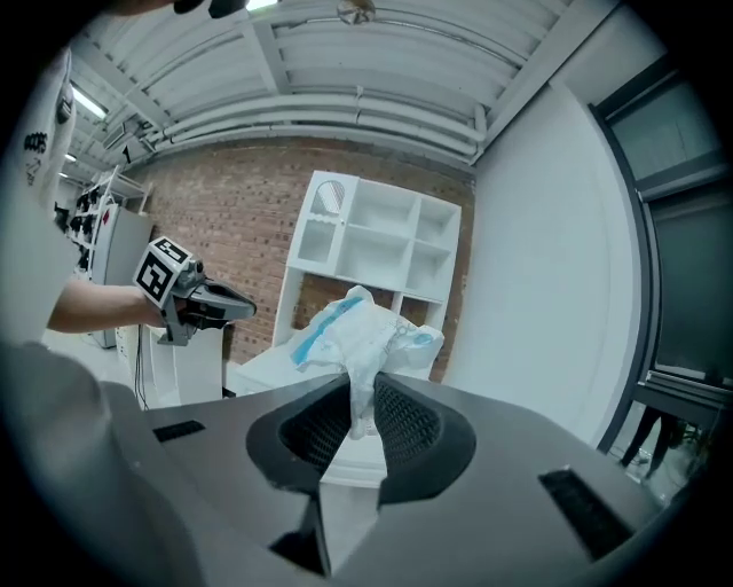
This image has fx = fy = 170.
Does point (x=467, y=228) sit beyond the 600 mm mark from the camera? Answer yes or no.
Yes.
Depth-wise, which is further back, point (x=269, y=310) or point (x=490, y=300)?
Point (x=269, y=310).
I need to know which is nearer the camera, point (x=236, y=194) or point (x=333, y=232).
Point (x=333, y=232).
What's the range from the camera to point (x=418, y=135)?
1059 mm.
Point (x=225, y=303) closer than 400 mm to the lens? Answer yes or no.
Yes.
